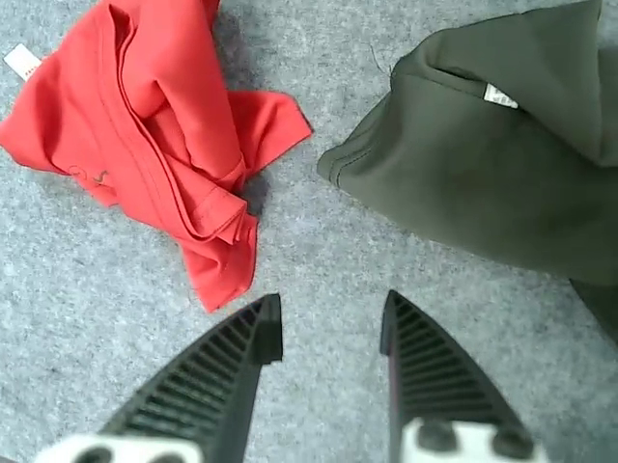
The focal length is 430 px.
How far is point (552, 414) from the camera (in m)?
0.254
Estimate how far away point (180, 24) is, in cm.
21.6
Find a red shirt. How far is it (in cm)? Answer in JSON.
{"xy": [127, 111], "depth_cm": 21.8}
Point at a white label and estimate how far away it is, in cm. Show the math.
Location: (20, 58)
Opposite edges: (14, 70), (31, 53)
Size in pixels = sqrt((31 - 14)^2 + (70 - 53)^2) = 24 px
Actual size: about 1.8 cm
Distance = focal length * actual size / size in pixels = 430 * 1.8 / 24 = 32.2 cm
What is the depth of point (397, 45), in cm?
26.1
